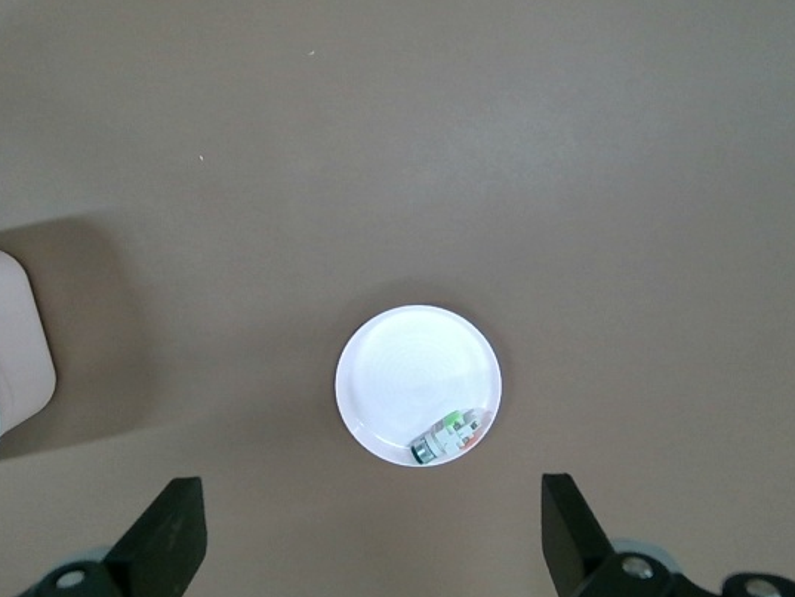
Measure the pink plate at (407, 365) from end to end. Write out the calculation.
Real size ≈ 18.6 cm
Edges: (335, 386), (502, 386)
Size in pixels = 502 − 335 = 167 px
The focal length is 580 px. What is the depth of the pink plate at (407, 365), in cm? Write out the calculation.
Distance from the camera = focal length × real size ÷ size in pixels = 580 × 18.6 ÷ 167 = 64.6 cm
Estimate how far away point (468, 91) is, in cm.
61.8
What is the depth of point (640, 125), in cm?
61.8
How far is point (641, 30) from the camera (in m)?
0.61
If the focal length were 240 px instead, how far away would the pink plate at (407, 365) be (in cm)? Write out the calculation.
Distance from the camera = focal length × real size ÷ size in pixels = 240 × 18.6 ÷ 167 = 26.7 cm
